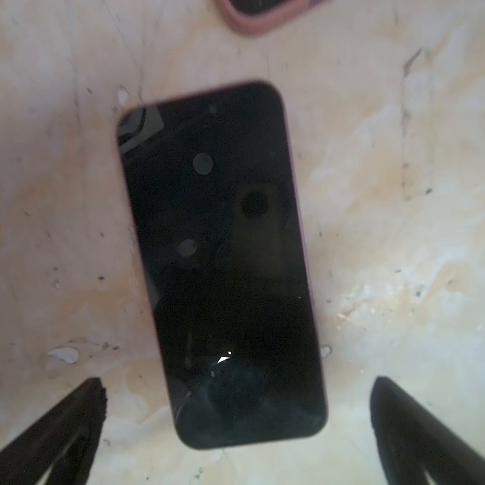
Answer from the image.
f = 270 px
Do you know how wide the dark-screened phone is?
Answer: Probably around 7.5 centimeters.
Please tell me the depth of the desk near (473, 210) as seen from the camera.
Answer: Roughly 11.8 centimeters from the viewpoint.
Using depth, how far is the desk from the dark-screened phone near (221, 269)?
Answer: approx 11.2 centimeters
